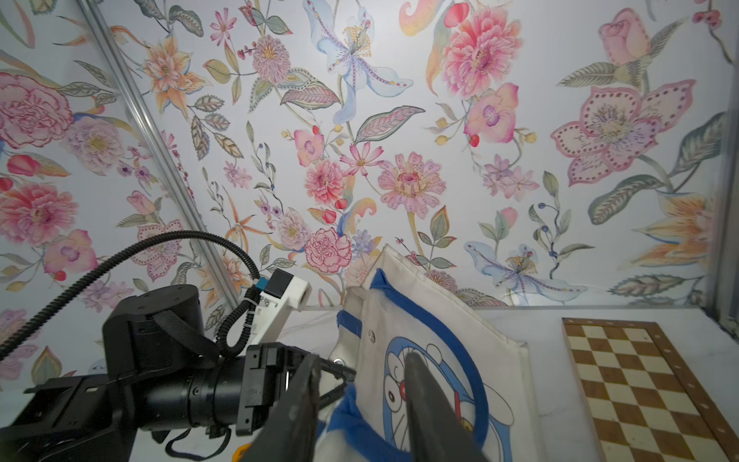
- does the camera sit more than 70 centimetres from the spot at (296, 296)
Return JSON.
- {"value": false}
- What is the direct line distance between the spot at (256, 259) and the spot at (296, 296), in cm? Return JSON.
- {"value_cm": 62.6}
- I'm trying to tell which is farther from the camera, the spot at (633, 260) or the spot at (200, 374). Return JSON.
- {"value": "spot at (633, 260)"}
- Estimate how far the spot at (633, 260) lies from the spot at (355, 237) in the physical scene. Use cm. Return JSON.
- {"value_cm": 57.0}
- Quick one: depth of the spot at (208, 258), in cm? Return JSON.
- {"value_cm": 88.5}
